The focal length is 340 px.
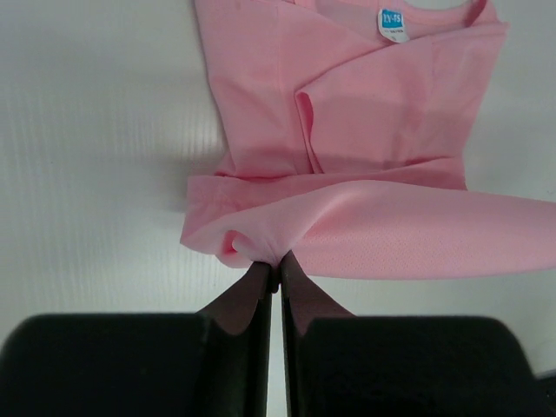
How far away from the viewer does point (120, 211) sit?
0.239 metres

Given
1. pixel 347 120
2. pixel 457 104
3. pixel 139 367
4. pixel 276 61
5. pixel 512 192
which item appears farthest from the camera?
pixel 512 192

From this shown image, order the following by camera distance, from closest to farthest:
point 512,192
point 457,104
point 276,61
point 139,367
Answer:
point 139,367 → point 276,61 → point 457,104 → point 512,192

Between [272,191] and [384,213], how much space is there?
3.95 inches

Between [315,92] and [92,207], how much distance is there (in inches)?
7.10

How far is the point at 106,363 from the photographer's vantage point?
30 millimetres

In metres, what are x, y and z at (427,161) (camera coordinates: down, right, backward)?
(-0.048, 0.135, -0.311)

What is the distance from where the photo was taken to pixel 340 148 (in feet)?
0.911

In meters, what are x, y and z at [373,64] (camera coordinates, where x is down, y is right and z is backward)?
(-0.118, 0.074, -0.269)

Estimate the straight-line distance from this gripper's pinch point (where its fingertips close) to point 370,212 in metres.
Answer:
0.050

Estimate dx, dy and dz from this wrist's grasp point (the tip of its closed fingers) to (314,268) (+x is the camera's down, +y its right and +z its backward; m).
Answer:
(0.009, 0.018, -0.014)

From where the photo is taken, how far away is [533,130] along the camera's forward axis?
0.355 m

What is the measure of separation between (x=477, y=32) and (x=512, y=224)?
0.204 m

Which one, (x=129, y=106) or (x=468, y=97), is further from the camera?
(x=468, y=97)

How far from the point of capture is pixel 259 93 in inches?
9.49

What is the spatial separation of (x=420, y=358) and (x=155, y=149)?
236 mm

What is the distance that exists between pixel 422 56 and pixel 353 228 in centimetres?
20.2

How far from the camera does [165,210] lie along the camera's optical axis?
9.79 inches

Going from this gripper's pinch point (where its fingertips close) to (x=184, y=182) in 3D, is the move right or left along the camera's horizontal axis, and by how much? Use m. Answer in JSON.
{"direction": "left", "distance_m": 0.068}

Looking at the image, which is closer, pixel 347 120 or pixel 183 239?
pixel 183 239

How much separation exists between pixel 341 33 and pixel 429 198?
15.0 centimetres

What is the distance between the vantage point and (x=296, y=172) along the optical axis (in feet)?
0.876

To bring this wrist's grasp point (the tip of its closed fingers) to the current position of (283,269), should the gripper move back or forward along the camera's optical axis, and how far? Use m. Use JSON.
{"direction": "back", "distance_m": 0.035}

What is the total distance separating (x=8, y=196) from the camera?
21.5 cm

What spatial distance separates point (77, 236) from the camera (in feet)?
0.767

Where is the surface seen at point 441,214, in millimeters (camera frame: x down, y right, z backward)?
(0, 84, -176)

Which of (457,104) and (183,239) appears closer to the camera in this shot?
(183,239)
